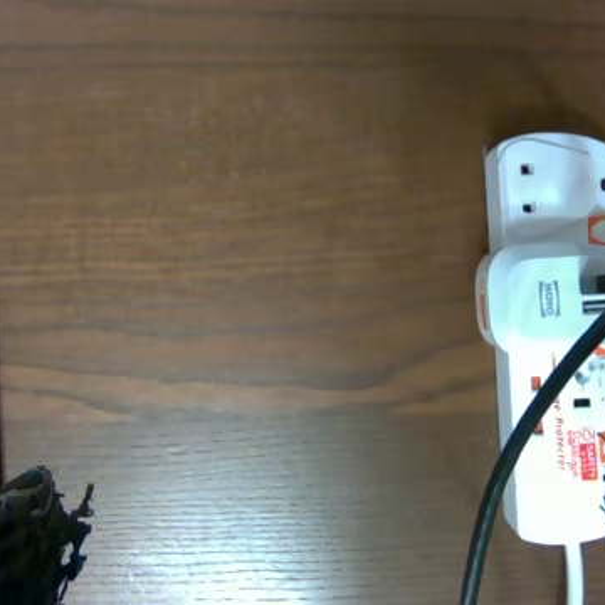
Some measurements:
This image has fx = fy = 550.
### how far is the hand from the white adapter located at 547,305 at the finger tips
175 mm

